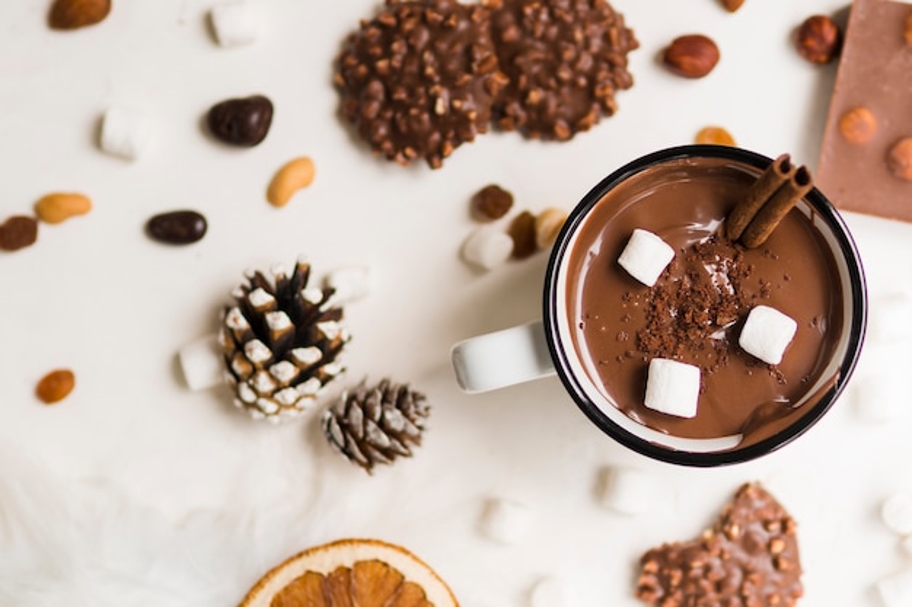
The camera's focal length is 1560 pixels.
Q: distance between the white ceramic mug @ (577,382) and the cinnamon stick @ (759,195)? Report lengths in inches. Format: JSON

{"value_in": 2.7}

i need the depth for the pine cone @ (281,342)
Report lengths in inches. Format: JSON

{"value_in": 18.1}

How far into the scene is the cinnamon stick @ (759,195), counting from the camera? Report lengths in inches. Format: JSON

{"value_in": 15.6}

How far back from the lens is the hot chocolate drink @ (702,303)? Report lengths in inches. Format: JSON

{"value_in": 16.4}

